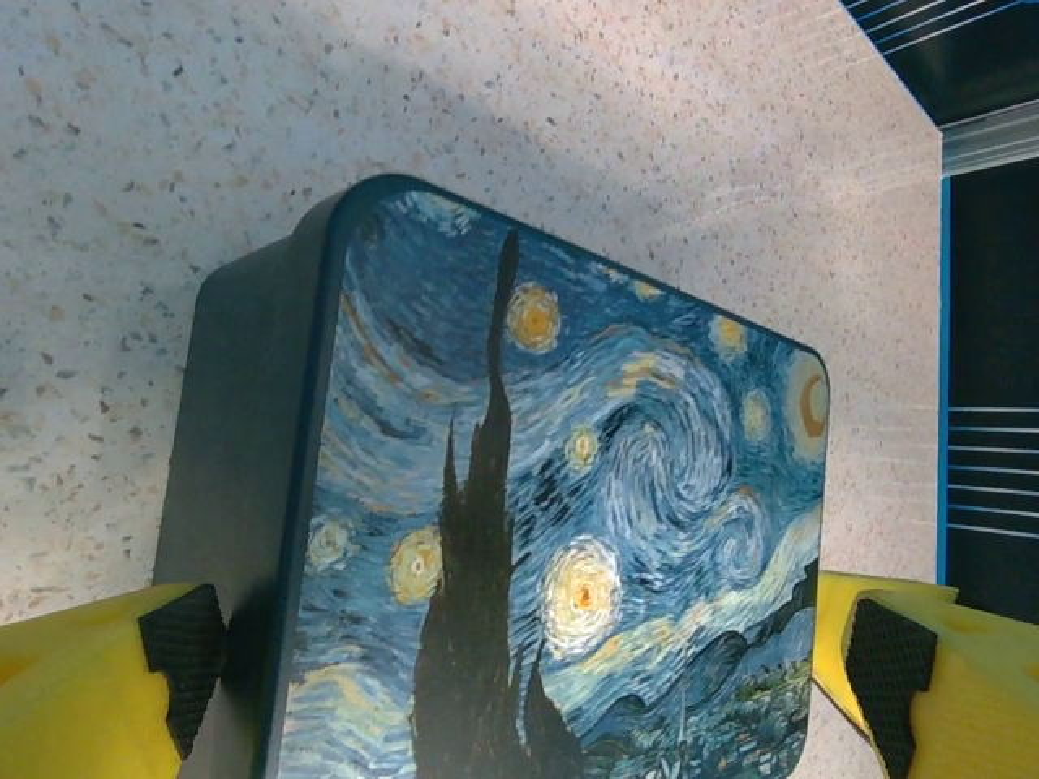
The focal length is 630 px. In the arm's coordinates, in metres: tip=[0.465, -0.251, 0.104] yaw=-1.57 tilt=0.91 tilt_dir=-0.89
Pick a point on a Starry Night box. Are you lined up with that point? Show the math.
Starry Night box: pixel (495, 490)
Spot straight below the gripper: (462, 599)
Gap right in the picture ≈ 0.007 m
Gap up in the picture ≈ 0.018 m
Picture right, in the arm's axes = (cos(yaw), sin(yaw)) = (cos(-1.57), sin(-1.57)) = (0.001, -1.000)
Picture up, in the arm's axes = (-sin(yaw), cos(yaw)) = (1.000, 0.001)
Move = gap right × picture right + gap up × picture up = 0.007 × (0.001, -1.000) + 0.018 × (1.000, 0.001) = (0.018, -0.007) m
Goal = tip + move = (0.465, -0.251) + (0.018, -0.007) = (0.483, -0.258) m
Length of the move = √(0.018² + (-0.007)²) = 0.019 m
Lined up (within 0.02 m)? 0.019 < 0.02, so yes
